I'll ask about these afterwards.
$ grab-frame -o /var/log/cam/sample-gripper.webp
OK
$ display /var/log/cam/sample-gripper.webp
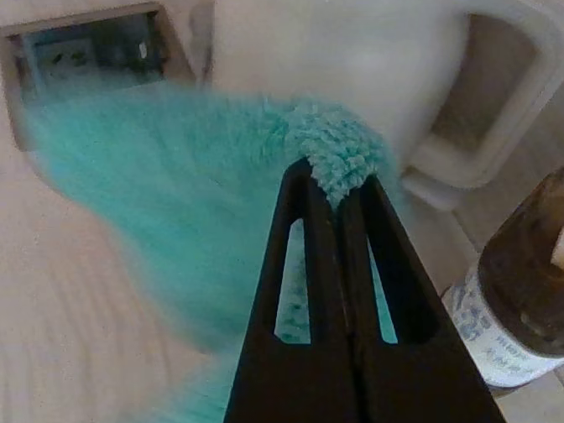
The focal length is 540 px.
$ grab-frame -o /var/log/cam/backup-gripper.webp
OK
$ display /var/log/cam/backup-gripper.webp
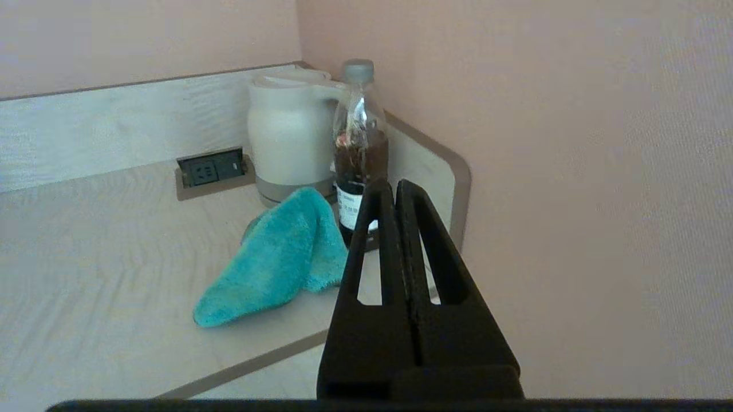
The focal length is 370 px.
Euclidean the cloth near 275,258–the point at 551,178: 0.285 m
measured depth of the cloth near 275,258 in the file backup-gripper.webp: 0.407 m
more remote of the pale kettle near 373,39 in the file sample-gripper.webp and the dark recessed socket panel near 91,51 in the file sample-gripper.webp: the dark recessed socket panel
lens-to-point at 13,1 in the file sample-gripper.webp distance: 0.460 m
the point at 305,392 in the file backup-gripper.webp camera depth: 0.348 m
